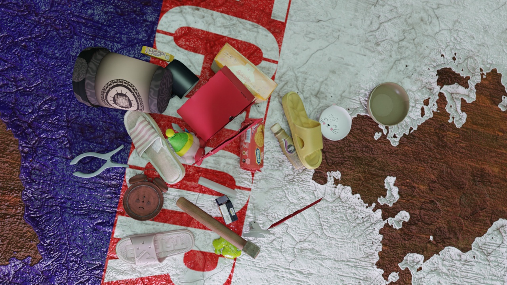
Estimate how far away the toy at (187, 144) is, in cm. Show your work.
Edge pixels: (167, 129), (200, 157)
True size across the view ~ 13.4 cm
Size in pixels = sqrt((200 - 167)**2 + (157 - 129)**2) = 43 px
Focal length ~ 360 px
Distance from the camera = focal length * true size / size in pixels = 360 * 13.4 / 43 = 112.2 cm
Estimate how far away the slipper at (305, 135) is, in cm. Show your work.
Edge pixels: (292, 91), (316, 168)
True size across the view ~ 26.0 cm
Size in pixels = sqrt((316 - 292)**2 + (168 - 91)**2) = 81 px
Distance from the camera = focal length * true size / size in pixels = 360 * 26.0 / 81 = 115.6 cm
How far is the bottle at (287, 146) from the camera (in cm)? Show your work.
Edge pixels: (275, 123), (300, 169)
True size across the view ~ 17.1 cm
Size in pixels = sqrt((300 - 275)**2 + (169 - 123)**2) = 52 px
Distance from the camera = focal length * true size / size in pixels = 360 * 17.1 / 52 = 118.4 cm
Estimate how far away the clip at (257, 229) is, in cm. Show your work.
Edge pixels: (243, 233), (270, 233)
True size across the view ~ 8.7 cm
Size in pixels = 270 - 243 = 27 px
Distance from the camera = focal length * true size / size in pixels = 360 * 8.7 / 27 = 116.0 cm
